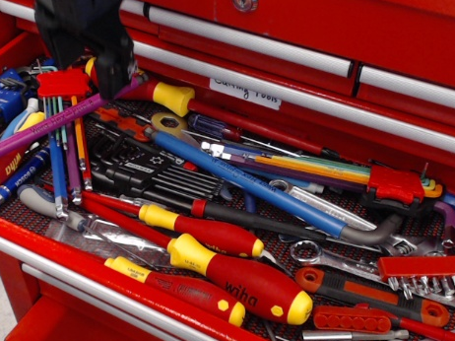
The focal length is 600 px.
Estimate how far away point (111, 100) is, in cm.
46.1
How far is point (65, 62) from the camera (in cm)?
48.8
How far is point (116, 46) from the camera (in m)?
0.413
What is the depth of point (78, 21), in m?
0.410
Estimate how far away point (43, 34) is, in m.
0.456
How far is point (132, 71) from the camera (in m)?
0.430
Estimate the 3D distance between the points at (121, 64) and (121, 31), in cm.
2.3
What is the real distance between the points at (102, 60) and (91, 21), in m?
0.028
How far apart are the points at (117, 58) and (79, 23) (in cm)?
3.5
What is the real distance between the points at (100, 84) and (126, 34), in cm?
4.8
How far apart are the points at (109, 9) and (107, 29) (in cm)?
1.7
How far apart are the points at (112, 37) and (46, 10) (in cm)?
6.7
